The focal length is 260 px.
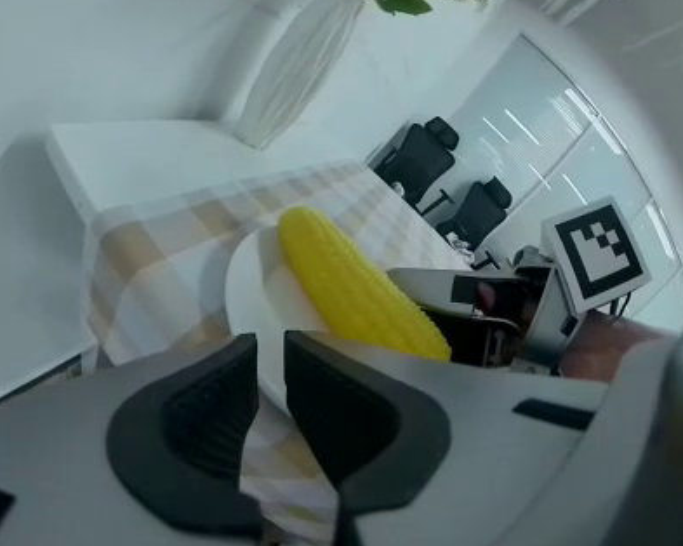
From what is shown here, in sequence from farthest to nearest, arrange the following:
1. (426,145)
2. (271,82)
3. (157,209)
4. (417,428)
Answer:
(426,145)
(271,82)
(157,209)
(417,428)

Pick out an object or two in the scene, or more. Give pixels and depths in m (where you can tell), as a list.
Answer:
- plate (247, 284): 0.154 m
- corn (357, 284)

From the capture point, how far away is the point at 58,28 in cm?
5.3

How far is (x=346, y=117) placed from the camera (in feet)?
2.330

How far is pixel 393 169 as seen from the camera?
213.5 centimetres

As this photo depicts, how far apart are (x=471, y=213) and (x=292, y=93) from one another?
2284 millimetres

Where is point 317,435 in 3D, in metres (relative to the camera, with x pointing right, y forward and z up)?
(-0.006, 0.097, -0.062)

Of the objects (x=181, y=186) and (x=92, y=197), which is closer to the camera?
(x=92, y=197)

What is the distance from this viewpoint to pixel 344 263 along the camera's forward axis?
0.179 meters

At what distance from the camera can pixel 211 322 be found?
0.126m

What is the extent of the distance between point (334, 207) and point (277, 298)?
0.185m

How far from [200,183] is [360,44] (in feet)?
1.582

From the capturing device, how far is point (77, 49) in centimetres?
7.5

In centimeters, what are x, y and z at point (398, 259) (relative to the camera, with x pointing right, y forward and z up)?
(7.5, 35.4, 1.6)

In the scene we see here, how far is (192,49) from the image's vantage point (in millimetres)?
157

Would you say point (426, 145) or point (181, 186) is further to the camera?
point (426, 145)

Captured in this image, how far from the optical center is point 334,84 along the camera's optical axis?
1.567ft

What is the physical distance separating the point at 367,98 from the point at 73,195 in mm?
844
